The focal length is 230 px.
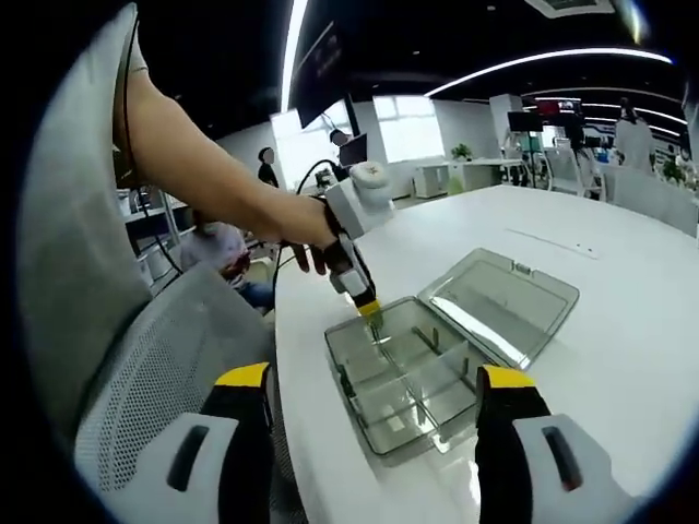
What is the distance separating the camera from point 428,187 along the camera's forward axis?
4.494 m

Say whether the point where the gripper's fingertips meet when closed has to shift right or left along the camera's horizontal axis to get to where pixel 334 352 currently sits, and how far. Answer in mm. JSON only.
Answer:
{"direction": "left", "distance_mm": 49}

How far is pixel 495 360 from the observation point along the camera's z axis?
172 mm

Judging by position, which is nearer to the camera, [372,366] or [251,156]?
[372,366]

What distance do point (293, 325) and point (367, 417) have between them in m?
0.221

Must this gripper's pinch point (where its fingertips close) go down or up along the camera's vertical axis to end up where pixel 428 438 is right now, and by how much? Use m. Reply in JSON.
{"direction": "down", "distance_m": 0.069}

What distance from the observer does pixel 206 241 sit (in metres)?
1.022

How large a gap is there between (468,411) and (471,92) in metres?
6.343

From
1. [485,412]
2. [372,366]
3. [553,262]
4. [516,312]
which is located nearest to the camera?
[485,412]

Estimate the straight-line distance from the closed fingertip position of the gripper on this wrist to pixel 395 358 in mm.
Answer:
135

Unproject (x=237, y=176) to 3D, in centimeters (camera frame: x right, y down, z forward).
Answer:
(-13.6, -9.3, 19.9)

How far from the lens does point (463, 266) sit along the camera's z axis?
0.962 ft

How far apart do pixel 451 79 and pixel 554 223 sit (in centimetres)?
489.0

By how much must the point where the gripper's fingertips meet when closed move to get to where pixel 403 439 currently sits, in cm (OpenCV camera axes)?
(1.9, 9.6, 2.9)

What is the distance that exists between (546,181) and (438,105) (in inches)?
119.62

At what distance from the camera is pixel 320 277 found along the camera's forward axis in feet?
1.662

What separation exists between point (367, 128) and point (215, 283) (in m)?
4.858

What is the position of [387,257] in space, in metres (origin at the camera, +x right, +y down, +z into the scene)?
(0.044, -0.019, 0.528)

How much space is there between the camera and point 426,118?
14.428ft

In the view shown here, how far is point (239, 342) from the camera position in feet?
0.924

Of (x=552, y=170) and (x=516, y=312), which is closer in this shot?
(x=516, y=312)

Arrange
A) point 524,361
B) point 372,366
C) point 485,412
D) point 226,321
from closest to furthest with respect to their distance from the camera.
point 485,412
point 524,361
point 372,366
point 226,321

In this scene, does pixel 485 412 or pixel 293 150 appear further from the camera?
pixel 293 150

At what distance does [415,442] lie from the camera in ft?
0.400

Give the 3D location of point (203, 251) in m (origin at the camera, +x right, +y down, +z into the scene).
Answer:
(-0.887, -0.075, 1.009)

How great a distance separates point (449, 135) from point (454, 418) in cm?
584.7

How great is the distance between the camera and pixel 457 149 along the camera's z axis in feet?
12.997
